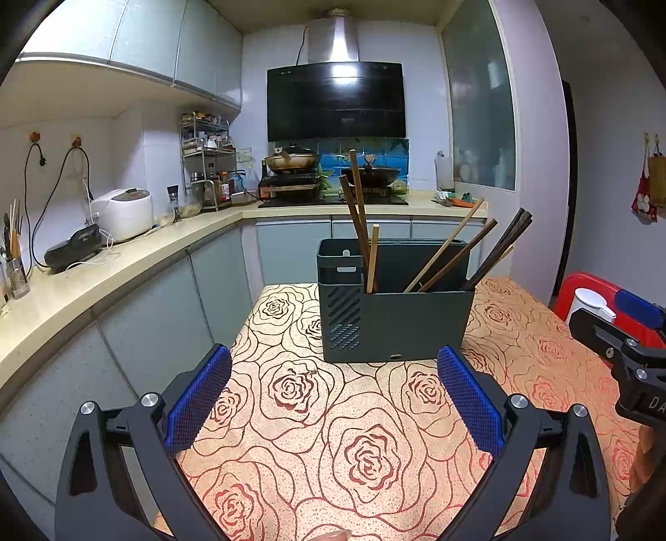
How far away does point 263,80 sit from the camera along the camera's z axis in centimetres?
133.8

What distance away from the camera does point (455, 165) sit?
1.422 metres

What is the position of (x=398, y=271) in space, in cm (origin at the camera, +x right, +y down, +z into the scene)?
(8.9, -0.6, 34.2)

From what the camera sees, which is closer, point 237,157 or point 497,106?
point 497,106

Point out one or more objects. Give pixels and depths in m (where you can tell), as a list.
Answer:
- kitchen counter (104, 266)
- rose-patterned table (333, 436): 0.242 m
- dark grey utensil holder (396, 316): 0.321 m
- rice cooker (123, 212): 0.718 m

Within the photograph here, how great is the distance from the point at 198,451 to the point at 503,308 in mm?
587

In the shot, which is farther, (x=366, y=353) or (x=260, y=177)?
(x=260, y=177)

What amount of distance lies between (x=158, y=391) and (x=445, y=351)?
2.560ft

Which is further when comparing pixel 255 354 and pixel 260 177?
pixel 260 177

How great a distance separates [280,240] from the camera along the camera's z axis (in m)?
1.204

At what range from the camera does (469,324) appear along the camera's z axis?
0.423 metres

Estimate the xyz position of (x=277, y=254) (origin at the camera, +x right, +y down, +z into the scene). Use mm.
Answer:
(-269, -107, 1234)

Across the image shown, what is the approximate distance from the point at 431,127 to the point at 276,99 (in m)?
1.013

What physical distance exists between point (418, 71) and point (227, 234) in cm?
159.8

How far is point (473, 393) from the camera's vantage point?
0.075m

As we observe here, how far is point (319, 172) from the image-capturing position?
1.588m

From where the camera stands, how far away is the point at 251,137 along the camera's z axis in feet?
4.955

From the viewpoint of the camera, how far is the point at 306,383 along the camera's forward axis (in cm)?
32.1
